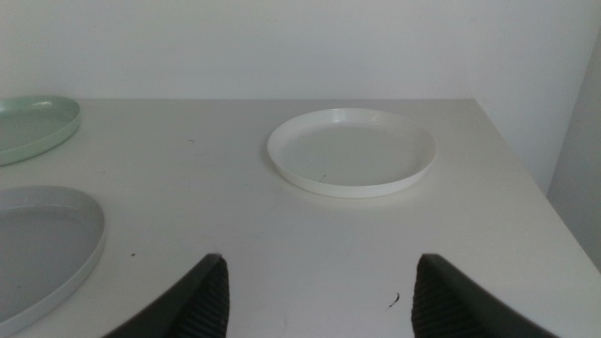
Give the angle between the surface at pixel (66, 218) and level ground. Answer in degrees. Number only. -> 0
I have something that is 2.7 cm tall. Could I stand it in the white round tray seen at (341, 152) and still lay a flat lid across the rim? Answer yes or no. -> No
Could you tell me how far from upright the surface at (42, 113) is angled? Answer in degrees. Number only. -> 85
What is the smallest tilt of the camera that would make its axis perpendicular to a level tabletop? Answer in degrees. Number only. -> 59
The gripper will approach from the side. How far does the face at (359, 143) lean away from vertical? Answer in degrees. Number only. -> 90
